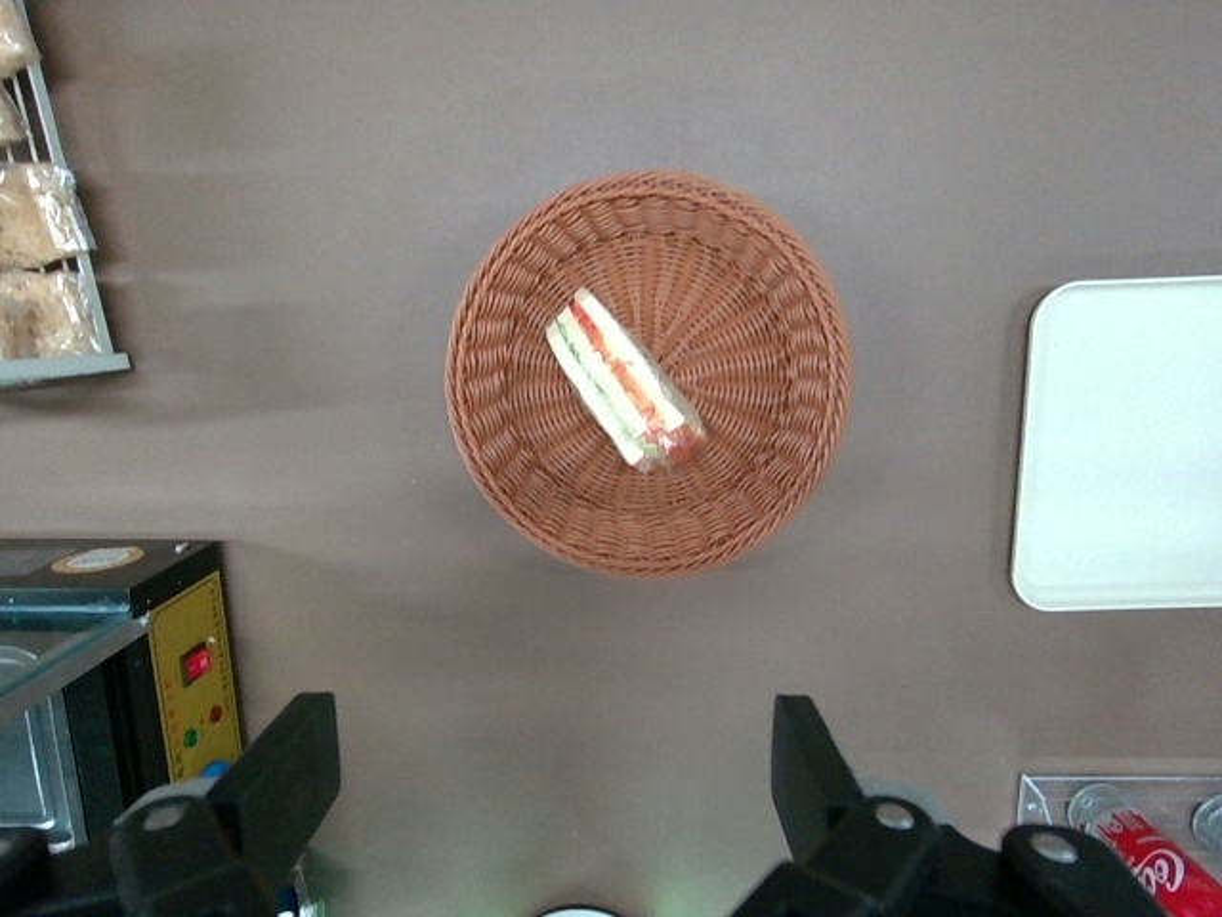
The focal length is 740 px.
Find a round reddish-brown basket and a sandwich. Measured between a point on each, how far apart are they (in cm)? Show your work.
Round reddish-brown basket: at (512, 480), depth ≈ 57.4 cm
Sandwich: at (625, 383), depth ≈ 48.7 cm
Difference across the image ≈ 10.8 cm
Depth difference = 57.4 − 48.7 = 8.7 cm
Distance = √(difference across the image² + depth difference²) = √(10.8² + 8.7²) = 13.9 cm
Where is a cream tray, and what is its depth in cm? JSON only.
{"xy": [1127, 440], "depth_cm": 58.4}
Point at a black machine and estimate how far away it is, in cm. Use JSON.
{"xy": [115, 652], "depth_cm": 51.0}
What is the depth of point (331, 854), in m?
0.696
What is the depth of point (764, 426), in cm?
58.0
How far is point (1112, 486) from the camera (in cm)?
59.2
